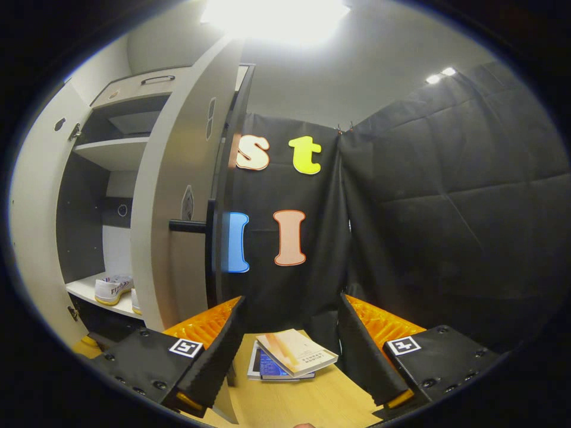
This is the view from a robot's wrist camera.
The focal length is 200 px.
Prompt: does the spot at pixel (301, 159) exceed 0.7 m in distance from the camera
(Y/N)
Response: Y

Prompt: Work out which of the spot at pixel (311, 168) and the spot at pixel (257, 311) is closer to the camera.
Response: the spot at pixel (257, 311)

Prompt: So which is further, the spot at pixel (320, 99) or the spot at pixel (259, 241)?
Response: the spot at pixel (320, 99)

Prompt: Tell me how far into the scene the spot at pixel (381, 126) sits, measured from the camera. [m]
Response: 0.748 m

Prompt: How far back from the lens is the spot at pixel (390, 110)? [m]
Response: 0.685 m

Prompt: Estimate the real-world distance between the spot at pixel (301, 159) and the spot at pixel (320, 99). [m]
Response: 0.628 m

